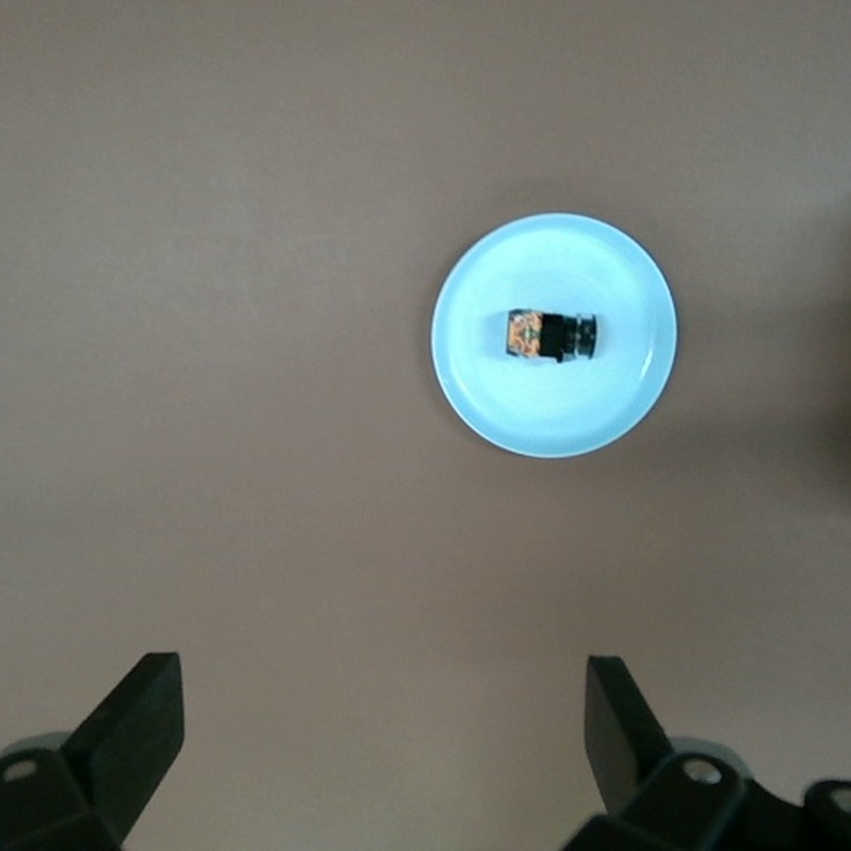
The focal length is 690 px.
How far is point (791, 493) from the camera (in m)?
0.560
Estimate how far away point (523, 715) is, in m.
0.617
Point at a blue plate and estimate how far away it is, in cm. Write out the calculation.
Pixel: (566, 265)
Edge pixels: (433, 335), (676, 335)
Apparent span = 676 - 433 = 243 px
Physical span: about 18.6 cm
Distance from the camera = focal length * physical span / apparent span = 690 * 18.6 / 243 = 52.8 cm
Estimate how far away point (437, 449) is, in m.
0.571
